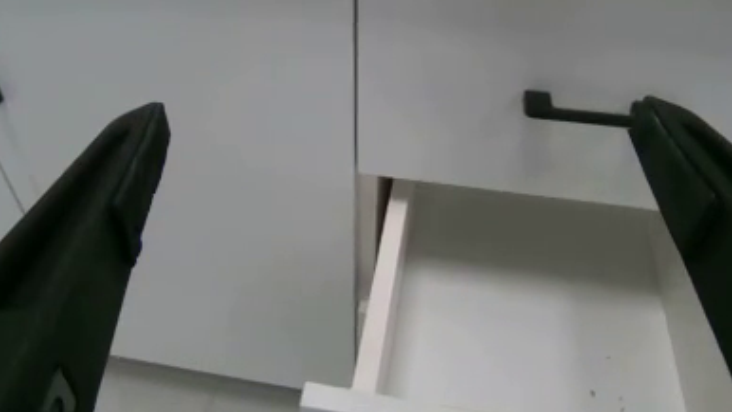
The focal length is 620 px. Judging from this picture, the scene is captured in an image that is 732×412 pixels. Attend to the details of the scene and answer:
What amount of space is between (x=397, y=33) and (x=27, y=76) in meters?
0.343

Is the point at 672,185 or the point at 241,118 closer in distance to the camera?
the point at 672,185

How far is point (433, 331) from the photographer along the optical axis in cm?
65.8

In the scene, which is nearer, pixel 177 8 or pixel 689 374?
pixel 177 8

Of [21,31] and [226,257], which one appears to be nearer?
[21,31]

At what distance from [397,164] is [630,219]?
0.363 metres

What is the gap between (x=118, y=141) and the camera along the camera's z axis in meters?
0.113

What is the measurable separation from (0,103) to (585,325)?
2.054 ft

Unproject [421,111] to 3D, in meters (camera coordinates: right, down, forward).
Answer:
(0.045, -0.078, 0.508)

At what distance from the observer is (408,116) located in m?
0.515

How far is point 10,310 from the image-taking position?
3.14 inches

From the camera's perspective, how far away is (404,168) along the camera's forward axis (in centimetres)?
55.5

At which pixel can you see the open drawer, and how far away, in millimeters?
[533,323], 667 millimeters

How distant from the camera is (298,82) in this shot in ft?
1.661

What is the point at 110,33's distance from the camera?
0.501m

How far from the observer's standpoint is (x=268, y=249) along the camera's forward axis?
2.169ft

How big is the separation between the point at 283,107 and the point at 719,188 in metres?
0.450

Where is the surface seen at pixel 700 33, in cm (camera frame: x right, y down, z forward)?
(23.3, -12.0, 42.4)
